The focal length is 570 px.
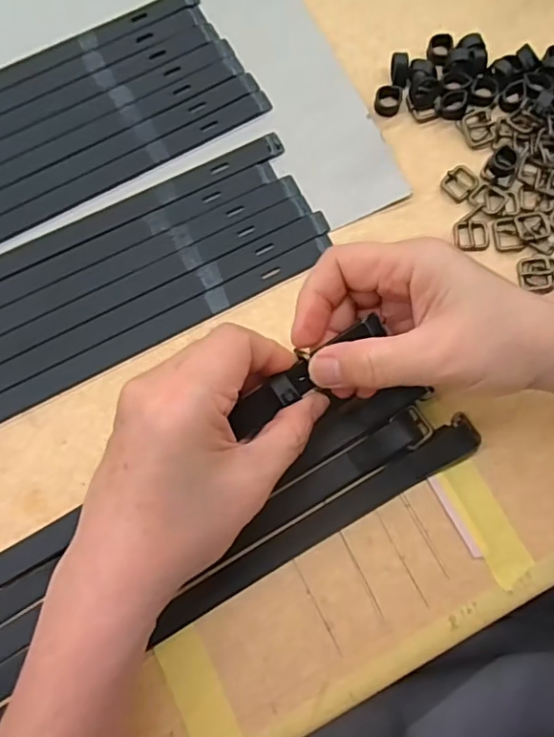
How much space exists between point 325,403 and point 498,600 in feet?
0.486

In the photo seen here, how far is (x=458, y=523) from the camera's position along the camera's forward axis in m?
0.315

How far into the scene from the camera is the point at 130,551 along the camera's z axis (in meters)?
0.231

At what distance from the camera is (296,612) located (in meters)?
0.312

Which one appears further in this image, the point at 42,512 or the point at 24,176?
the point at 24,176

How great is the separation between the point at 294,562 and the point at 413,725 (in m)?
0.122

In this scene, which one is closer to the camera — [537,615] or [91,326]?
[91,326]

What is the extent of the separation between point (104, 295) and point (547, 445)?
28.1 cm

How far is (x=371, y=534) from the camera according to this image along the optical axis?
1.046 feet

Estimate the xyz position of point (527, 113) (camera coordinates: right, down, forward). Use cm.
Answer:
(16.8, -17.1, 36.1)

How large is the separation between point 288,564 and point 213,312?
151 millimetres

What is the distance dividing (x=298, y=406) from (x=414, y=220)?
16.2 centimetres

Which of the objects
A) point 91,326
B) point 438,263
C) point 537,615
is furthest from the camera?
point 537,615

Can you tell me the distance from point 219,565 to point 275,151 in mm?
256

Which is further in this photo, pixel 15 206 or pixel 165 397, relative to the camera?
pixel 15 206

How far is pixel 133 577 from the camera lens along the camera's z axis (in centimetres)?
23.0

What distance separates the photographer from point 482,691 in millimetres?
323

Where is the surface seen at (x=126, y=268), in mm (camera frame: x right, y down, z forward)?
(-93, -62, 357)

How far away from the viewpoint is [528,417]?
328 millimetres

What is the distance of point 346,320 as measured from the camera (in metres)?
0.284

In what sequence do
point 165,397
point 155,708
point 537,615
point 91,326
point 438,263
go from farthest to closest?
point 537,615, point 91,326, point 155,708, point 438,263, point 165,397

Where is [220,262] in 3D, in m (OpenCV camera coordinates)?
(-0.034, -0.066, 0.351)

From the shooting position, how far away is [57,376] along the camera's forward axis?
0.350 metres
